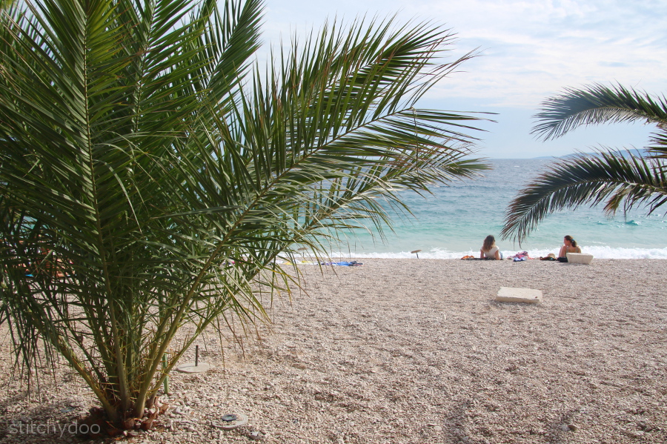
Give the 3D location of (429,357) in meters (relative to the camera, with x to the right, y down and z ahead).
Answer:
(0.85, 1.20, 3.96)

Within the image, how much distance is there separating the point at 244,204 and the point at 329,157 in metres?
0.42

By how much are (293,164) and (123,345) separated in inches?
60.4

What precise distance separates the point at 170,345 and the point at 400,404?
2.35m

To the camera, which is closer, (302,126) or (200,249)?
(302,126)

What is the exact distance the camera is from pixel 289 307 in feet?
18.8

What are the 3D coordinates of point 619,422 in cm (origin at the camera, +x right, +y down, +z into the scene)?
(180, 126, 281)

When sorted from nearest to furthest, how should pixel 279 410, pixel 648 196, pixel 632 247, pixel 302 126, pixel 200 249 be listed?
1. pixel 302 126
2. pixel 200 249
3. pixel 279 410
4. pixel 648 196
5. pixel 632 247

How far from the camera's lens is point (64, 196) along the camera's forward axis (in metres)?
1.79

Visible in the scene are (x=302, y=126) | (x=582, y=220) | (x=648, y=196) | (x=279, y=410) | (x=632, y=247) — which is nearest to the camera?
(x=302, y=126)

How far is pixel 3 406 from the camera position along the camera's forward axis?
2922 millimetres

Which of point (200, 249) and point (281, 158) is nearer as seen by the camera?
point (281, 158)

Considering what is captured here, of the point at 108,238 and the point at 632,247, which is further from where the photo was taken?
the point at 632,247

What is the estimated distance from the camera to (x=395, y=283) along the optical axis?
740 centimetres

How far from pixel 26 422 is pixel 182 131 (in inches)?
83.0

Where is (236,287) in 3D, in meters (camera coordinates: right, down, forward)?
(-0.52, 0.35, 2.37)

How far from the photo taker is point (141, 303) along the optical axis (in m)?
2.11

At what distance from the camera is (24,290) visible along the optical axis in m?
2.00

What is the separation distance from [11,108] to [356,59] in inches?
52.7

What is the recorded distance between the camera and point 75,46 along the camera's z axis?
1565 mm

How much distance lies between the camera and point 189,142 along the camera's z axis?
238 cm

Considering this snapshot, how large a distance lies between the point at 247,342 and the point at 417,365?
169 centimetres

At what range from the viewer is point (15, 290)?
6.55 ft
